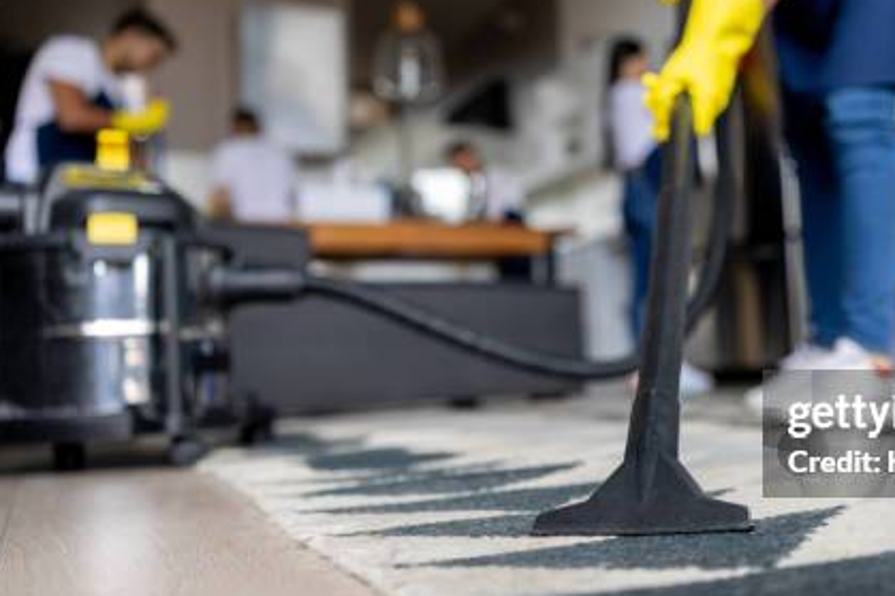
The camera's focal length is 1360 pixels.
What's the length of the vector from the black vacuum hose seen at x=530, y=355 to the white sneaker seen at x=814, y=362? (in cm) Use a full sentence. The real-world distance between the black vacuum hose seen at x=530, y=355 and the white sneaker seen at x=814, y=362 is approximately 47.3 cm.
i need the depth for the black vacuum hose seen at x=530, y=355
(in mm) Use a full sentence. The black vacuum hose seen at x=530, y=355 lies at roughly 2228 mm from the camera.
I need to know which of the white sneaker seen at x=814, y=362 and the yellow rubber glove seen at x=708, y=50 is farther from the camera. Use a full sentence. From the camera's viewpoint, the farther of the white sneaker seen at x=814, y=362 and the yellow rubber glove seen at x=708, y=50 is the white sneaker.
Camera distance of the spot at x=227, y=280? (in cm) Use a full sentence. The spot at x=227, y=280 sits 283.8 cm from the camera.
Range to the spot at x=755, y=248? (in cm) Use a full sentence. The camera sees the spot at x=755, y=248 at a depth of 622.6 cm.
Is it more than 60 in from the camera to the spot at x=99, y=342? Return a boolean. True
